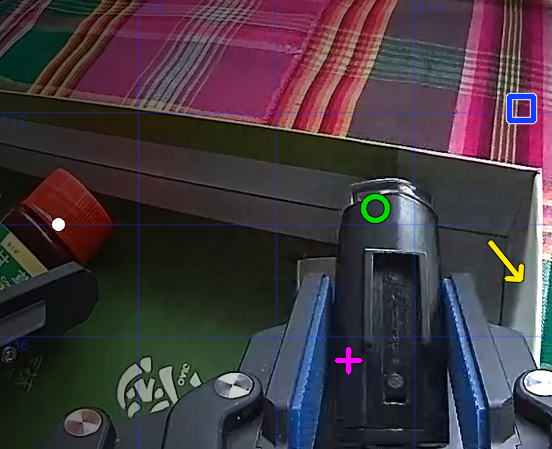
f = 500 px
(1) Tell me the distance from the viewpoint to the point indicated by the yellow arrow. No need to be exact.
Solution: The camera is 0.12 metres from the point indicated by the yellow arrow.
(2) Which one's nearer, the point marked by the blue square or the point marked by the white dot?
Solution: Closer: the point marked by the white dot
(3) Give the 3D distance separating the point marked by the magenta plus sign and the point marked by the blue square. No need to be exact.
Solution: Approximately 0.12 metres.
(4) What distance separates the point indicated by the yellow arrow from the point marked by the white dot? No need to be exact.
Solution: Estimated: 0.13 metres.
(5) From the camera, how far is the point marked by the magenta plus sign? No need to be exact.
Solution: Roughly 0.11 metres from the viewpoint.
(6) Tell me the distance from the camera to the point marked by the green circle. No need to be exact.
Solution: Approximately 0.12 metres.
